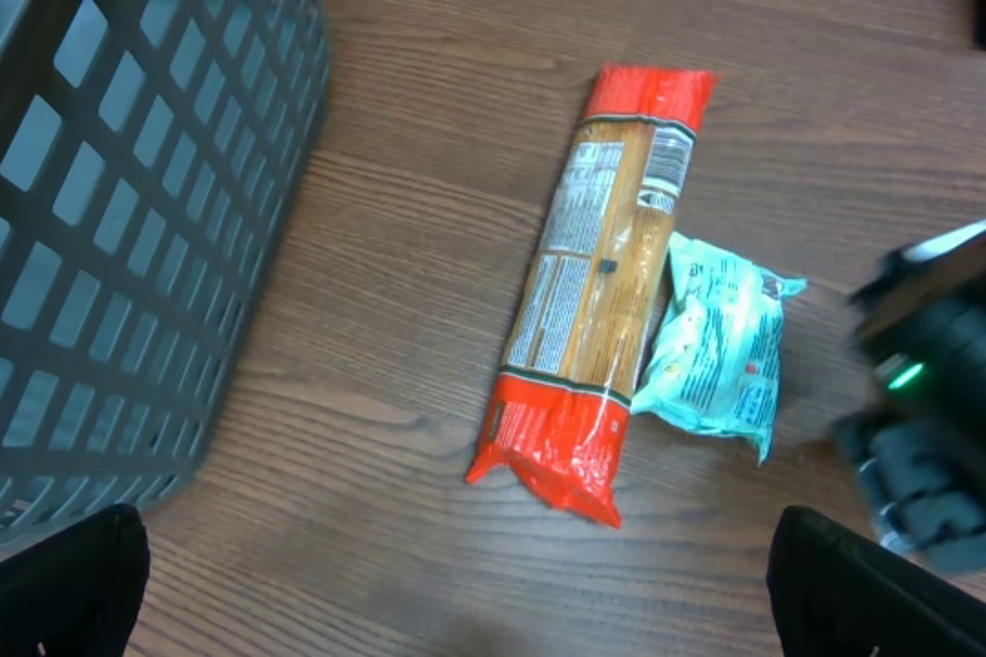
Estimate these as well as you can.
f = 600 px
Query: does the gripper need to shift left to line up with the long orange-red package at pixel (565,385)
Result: Nope
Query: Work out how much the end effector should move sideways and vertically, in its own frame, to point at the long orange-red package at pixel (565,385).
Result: 6.6 centimeters to the right and 10.3 centimeters down
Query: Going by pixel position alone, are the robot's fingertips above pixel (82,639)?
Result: Yep
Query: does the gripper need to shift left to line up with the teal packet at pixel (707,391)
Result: Nope
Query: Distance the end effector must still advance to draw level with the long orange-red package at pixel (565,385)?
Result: About 21.5 centimeters
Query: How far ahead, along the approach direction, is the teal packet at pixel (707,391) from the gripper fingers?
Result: About 21.5 centimeters
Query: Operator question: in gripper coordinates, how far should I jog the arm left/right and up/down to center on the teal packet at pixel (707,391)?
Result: 14.7 centimeters to the right and 10.6 centimeters down
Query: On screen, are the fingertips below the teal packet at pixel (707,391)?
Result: Yep
